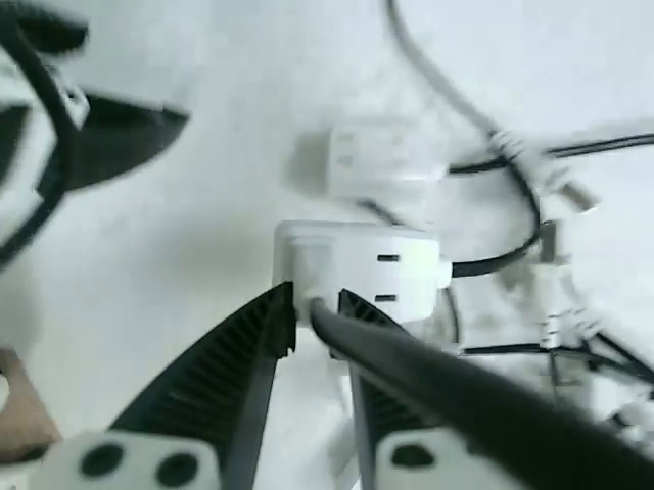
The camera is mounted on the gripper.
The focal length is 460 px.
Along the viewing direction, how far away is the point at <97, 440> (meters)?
0.074 m or so.

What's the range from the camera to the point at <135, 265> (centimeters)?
About 22.5 cm from the camera.

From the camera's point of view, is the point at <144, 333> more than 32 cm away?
Nope

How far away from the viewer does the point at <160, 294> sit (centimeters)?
It's about 22.3 cm away.

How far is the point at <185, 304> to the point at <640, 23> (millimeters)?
Around 291 mm, point to point.

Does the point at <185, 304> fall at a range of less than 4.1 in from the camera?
Nope

